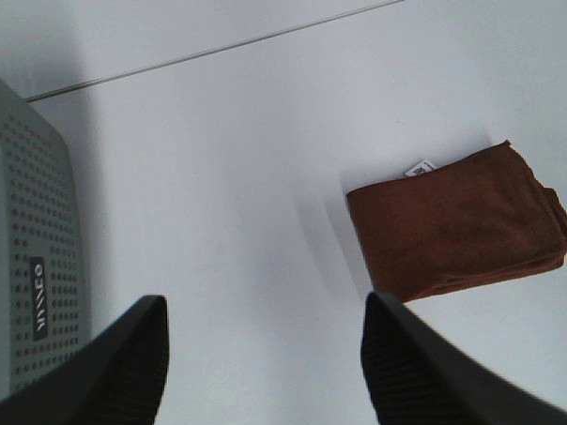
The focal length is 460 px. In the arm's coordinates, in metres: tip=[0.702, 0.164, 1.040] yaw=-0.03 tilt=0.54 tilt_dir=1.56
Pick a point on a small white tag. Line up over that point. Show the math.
Small white tag: at (421, 170)
Going straight down, the gripper lands at: (260, 297)
Offset right in the picture ≈ 0.152 m
Offset up in the picture ≈ 0.123 m
Picture right, in the arm's axes = (cos(yaw), sin(yaw)) = (cos(-0.03), sin(-0.03)) = (1.000, -0.030)
Picture up, in the arm's axes = (-sin(yaw), cos(yaw)) = (0.030, 1.000)
Move = offset right * picture right + offset up * picture up = 0.152 * (1.000, -0.030) + 0.123 * (0.030, 1.000) = (0.156, 0.118) m
Goal = tip + move = (0.702, 0.164) + (0.156, 0.118) = (0.858, 0.282) m
Distance to move = sqrt(0.156^2 + 0.118^2) = 0.196 m
Lined up before the move (within 0.02 m)? 0.196 >= 0.02, so no
